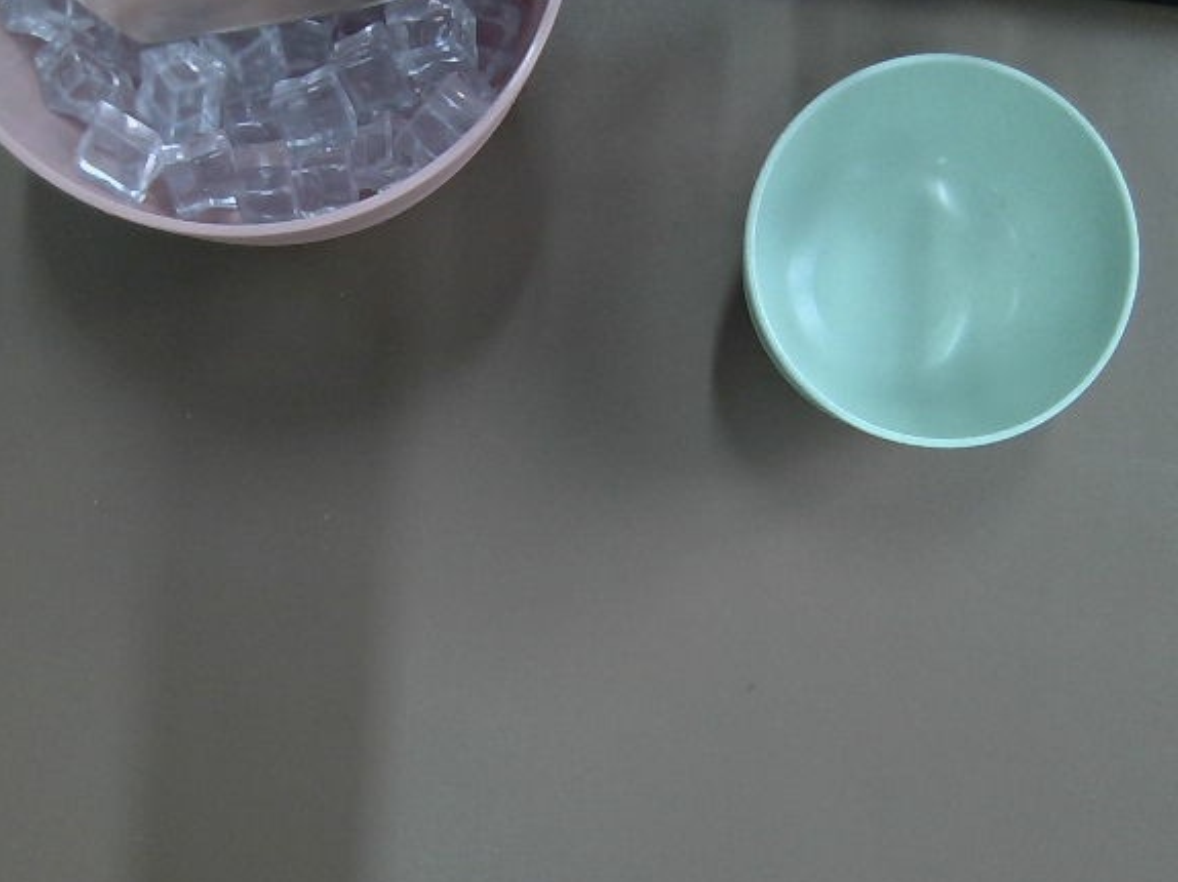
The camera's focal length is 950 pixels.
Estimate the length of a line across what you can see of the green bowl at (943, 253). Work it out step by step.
True size ~ 13.3 cm
Edges: (941, 56), (941, 446)
Size in pixels = 446 - 56 = 390 px
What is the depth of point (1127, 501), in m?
0.378
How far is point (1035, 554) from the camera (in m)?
0.377
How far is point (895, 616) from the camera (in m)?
0.375
